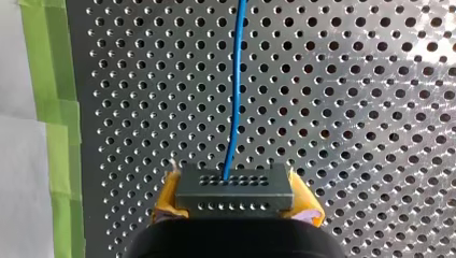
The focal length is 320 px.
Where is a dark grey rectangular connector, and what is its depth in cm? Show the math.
Position in the image: (255, 195)
Edges: (176, 190), (291, 190)
Size in the image = 291 - 176 = 115 px
Actual size ≈ 4.0 cm
Depth = focal length * actual size / size in the image = 320 * 4.0 / 115 = 11.1 cm
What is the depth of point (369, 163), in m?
0.307
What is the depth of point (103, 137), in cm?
34.6
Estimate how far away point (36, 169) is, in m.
0.373
